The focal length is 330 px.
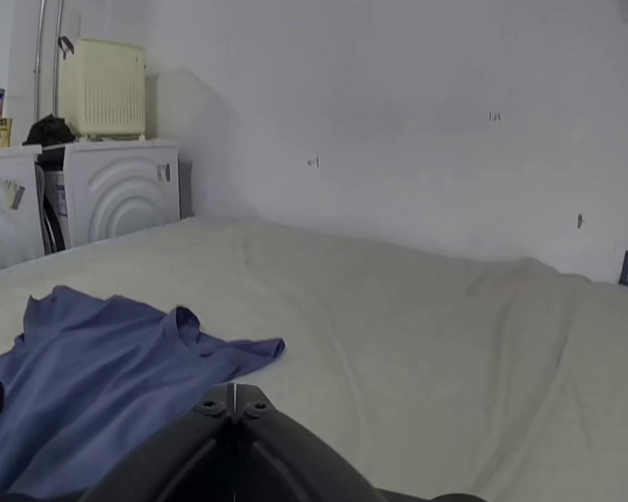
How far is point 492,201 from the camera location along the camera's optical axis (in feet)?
3.242

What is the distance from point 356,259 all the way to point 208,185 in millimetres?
887

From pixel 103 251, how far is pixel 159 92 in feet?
3.585

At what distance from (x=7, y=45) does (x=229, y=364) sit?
211.4 cm

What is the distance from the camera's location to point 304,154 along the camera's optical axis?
121.9 centimetres

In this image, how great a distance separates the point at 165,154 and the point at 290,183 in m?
0.550

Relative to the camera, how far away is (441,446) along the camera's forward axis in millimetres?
297

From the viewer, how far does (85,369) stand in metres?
0.316

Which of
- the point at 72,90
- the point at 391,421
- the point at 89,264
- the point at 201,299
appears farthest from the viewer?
the point at 72,90

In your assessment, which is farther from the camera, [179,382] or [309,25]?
[309,25]

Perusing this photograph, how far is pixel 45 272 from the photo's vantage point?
0.594 meters

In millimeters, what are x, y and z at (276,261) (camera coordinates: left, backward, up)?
(91, -804, -27)

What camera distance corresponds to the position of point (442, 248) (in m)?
1.088

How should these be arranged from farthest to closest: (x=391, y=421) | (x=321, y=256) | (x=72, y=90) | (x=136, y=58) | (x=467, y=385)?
(x=136, y=58)
(x=72, y=90)
(x=321, y=256)
(x=467, y=385)
(x=391, y=421)

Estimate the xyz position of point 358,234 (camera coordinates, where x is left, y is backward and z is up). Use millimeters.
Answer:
(-165, -1203, 60)

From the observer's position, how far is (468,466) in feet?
0.883

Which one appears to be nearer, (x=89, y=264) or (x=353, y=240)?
(x=89, y=264)

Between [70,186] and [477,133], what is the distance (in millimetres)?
1349

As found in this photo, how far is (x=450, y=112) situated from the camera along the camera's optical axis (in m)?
0.976

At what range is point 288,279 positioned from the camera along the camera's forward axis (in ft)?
2.285

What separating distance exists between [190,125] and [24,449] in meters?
1.493

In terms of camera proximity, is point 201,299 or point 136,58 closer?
point 201,299

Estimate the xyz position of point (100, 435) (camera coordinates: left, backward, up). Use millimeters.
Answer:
(204, -246, -194)
